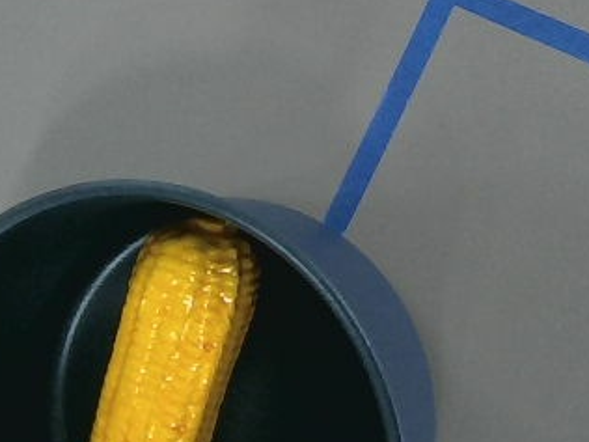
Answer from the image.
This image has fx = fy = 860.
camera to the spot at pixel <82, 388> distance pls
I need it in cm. about 36.6 cm
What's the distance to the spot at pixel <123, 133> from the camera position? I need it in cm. about 36.1 cm
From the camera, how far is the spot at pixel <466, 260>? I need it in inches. about 12.5 in
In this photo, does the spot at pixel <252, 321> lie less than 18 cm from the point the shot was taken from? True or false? false
